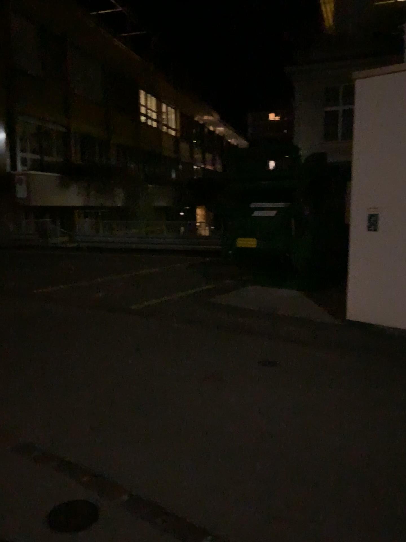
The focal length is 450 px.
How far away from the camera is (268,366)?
4758mm

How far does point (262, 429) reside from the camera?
3.36 meters

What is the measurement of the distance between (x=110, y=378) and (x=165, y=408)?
848 mm

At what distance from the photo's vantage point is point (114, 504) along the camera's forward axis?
2.46 meters

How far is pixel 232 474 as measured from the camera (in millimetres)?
2771

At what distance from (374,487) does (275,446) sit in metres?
0.68

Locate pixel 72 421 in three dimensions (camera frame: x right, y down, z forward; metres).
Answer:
(-0.99, 1.19, 3.43)

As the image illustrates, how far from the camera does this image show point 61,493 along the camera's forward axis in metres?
2.54

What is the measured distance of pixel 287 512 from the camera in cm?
244

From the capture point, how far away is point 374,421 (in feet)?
11.6

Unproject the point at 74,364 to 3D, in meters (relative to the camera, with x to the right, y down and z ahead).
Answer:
(-1.33, 1.03, 4.68)

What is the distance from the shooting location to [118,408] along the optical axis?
3666 mm

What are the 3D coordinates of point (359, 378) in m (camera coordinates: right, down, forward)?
(1.55, 1.12, 4.45)

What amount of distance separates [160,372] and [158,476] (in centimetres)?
179

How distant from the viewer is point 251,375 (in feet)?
14.8
